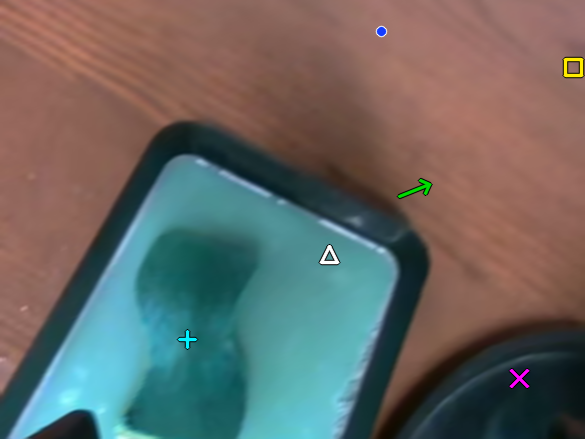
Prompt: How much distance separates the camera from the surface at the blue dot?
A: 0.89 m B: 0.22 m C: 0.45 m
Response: C

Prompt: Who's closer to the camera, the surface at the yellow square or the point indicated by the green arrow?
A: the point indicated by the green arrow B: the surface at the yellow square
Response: A

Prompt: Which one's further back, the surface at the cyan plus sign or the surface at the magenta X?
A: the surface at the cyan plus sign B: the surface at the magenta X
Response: B

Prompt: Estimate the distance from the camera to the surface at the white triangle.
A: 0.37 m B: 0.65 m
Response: A

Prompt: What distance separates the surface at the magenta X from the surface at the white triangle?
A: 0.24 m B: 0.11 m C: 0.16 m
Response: C

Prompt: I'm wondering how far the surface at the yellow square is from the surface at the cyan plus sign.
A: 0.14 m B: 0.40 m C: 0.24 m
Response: B

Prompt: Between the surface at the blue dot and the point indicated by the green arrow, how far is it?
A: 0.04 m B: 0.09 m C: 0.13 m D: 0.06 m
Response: C

